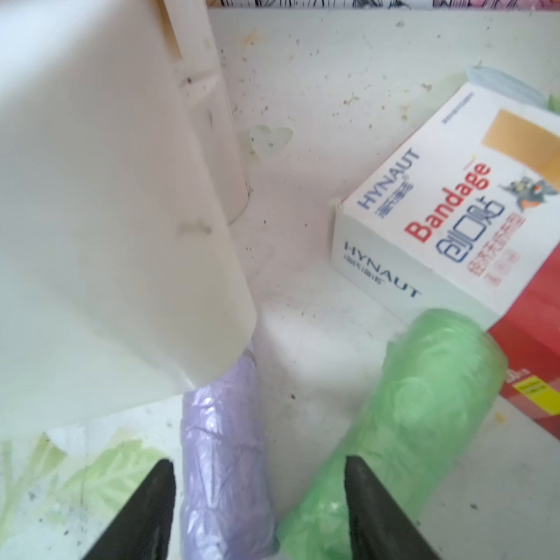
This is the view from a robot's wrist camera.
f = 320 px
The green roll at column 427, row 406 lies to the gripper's right.
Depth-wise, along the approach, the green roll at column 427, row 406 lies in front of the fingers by 0.020 meters.
